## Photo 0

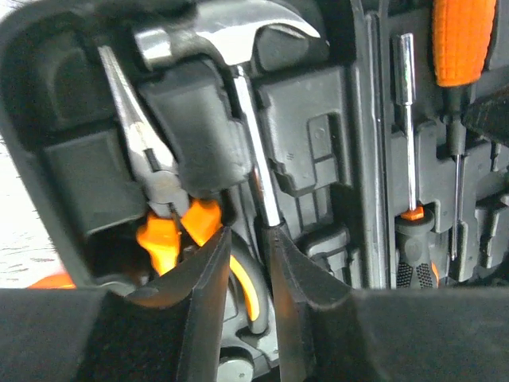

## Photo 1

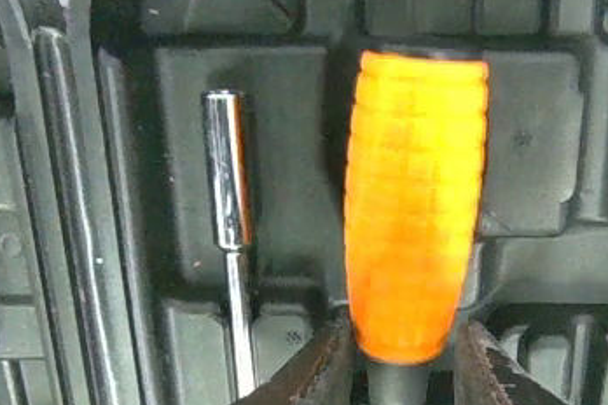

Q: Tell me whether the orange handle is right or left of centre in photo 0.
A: right
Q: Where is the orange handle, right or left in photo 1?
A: right
